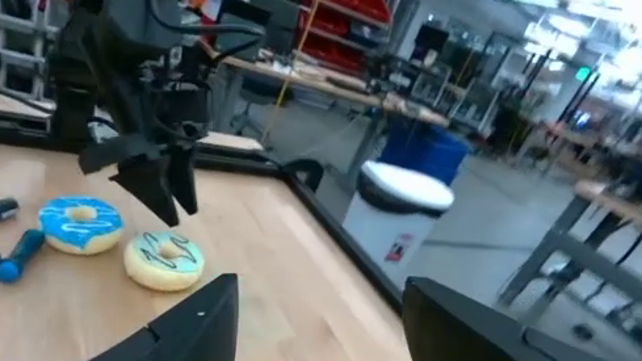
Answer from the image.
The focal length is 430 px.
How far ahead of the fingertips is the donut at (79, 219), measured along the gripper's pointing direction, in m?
0.317

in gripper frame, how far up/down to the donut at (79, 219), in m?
down by 0.101

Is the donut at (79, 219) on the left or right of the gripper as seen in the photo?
left

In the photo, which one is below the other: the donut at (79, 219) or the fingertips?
the fingertips

